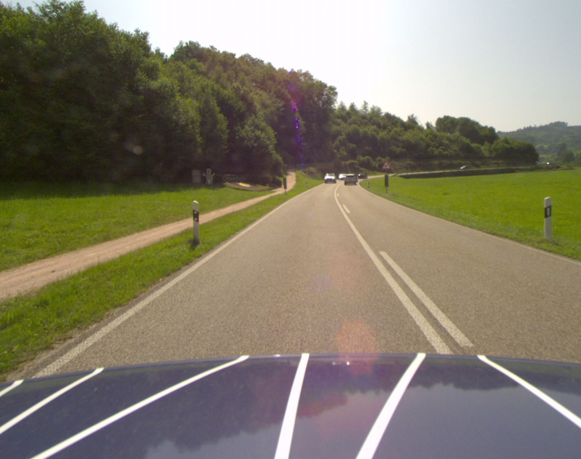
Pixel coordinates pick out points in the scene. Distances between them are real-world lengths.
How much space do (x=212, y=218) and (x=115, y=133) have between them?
18064 millimetres

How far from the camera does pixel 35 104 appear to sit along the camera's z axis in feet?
84.1

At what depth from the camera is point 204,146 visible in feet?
124

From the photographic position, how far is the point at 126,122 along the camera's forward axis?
27878 millimetres

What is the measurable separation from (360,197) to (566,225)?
1408cm

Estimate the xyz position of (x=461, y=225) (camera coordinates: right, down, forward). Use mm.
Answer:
(5770, -179, 11397)

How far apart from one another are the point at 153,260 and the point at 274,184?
38.4 metres

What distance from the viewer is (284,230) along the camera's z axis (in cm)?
1121

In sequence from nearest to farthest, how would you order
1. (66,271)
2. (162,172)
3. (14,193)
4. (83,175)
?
1. (66,271)
2. (14,193)
3. (83,175)
4. (162,172)

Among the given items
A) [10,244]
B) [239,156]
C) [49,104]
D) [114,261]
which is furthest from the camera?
[239,156]

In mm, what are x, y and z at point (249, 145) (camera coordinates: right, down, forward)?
(-5376, -11132, 44496)

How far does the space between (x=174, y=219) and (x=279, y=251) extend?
797cm

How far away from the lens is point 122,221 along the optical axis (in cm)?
1303

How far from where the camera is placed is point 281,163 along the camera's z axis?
61.1m

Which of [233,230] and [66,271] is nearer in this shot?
[66,271]

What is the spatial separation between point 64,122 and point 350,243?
992 inches

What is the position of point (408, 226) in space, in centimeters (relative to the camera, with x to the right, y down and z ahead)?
(392, -13, 1124)

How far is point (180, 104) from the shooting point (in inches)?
1375

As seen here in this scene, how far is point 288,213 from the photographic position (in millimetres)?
16115

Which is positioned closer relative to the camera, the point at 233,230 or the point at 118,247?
the point at 118,247

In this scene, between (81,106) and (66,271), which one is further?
(81,106)

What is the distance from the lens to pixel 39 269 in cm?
746

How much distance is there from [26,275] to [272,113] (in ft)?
220
